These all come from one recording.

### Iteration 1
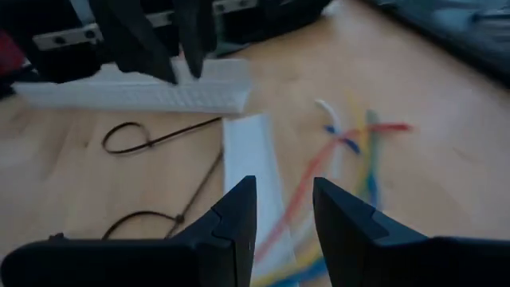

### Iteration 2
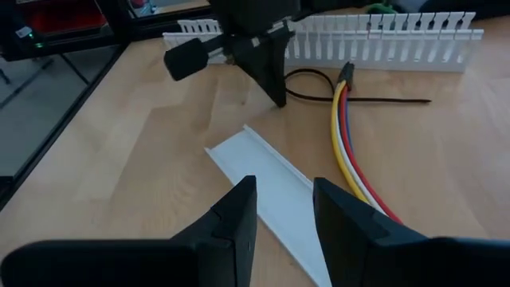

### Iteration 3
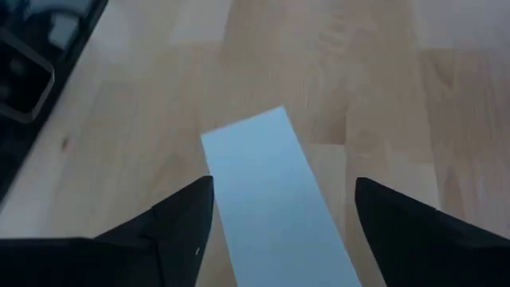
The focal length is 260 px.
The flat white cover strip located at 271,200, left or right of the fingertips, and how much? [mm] I'd say 3 millimetres to the left.
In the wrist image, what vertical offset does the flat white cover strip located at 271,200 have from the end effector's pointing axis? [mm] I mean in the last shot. Estimate: 19 millimetres down.
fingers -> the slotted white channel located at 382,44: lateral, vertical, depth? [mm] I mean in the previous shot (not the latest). Estimate: 140 millimetres to the right, 59 millimetres up and 235 millimetres forward.
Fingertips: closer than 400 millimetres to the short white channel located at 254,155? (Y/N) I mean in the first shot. Y
